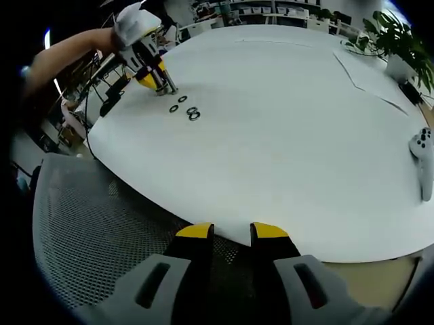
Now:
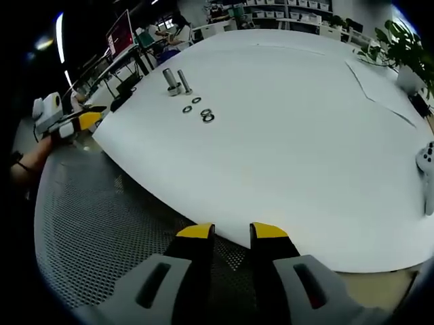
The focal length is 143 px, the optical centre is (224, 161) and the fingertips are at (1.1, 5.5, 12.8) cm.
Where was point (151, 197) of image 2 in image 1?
[146, 200]
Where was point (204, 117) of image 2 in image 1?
[190, 115]
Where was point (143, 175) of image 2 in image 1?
[135, 178]
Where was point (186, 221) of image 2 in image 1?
[182, 222]
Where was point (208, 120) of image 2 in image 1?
[193, 118]
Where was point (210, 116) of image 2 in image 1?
[196, 114]
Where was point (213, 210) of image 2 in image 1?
[209, 210]
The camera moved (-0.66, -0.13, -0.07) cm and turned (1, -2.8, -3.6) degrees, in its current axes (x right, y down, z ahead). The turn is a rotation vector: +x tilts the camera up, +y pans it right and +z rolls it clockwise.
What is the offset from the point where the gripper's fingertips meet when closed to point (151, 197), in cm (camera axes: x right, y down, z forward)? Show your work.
Same point in image 1: (146, 200)
Lens distortion: too large to triangulate
Estimated depth ≈ 16.9 cm
Right of the camera ≈ -9.8 cm
Down from the camera ≈ 4.8 cm
Offset = (right, down, depth) − fingertips = (-9.8, 4.8, 16.9) − (1.1, 5.5, 12.8) = (-10.9, -0.7, 4.1) cm
Would closing now pinch that exact spot? no
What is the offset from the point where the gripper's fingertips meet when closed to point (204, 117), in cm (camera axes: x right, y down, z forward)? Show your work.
Same point in image 1: (190, 115)
Lens distortion: small
Without the rotation = (190, 115) rotated by (-1, 2.8, 3.6) degrees = (200, 116)
Shift in x = 200 − 204 = -4 px, too small to triangulate
Estimated depth ≈ 22.2 cm
Right of the camera ≈ -3.3 cm
Down from the camera ≈ -7.2 cm
Offset = (right, down, depth) − fingertips = (-3.3, -7.2, 22.2) − (1.1, 5.5, 12.8) = (-4.4, -12.7, 9.4) cm
Would closing now pinch that exact spot? no
